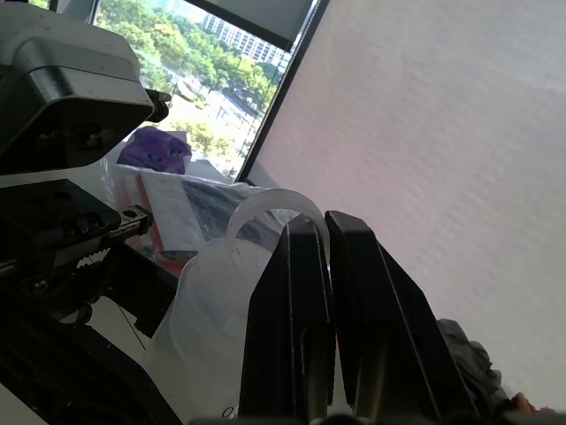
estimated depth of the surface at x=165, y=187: 45 cm
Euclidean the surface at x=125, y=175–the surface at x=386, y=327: 46 cm
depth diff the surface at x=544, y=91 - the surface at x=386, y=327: 49 cm
